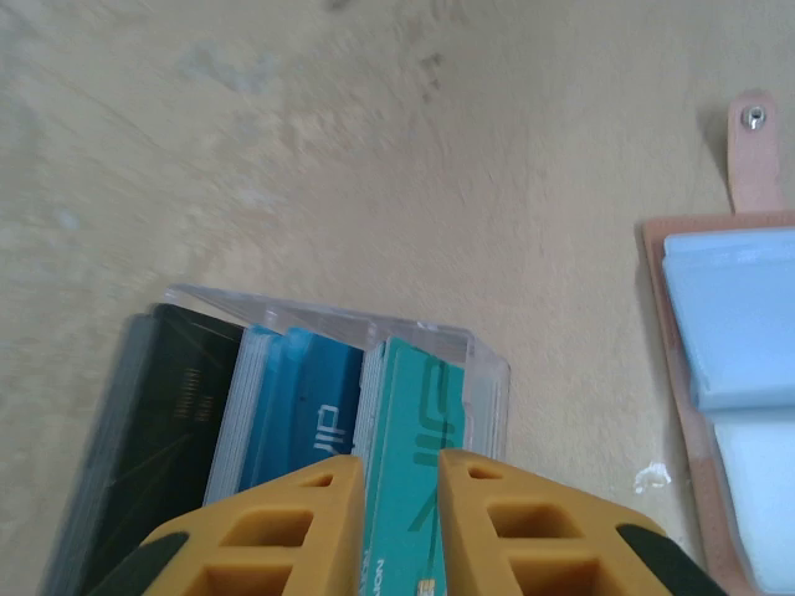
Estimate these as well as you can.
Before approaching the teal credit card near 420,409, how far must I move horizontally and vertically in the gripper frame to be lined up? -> 8 millimetres right, then 32 millimetres down
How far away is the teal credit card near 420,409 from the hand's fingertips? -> 66 millimetres
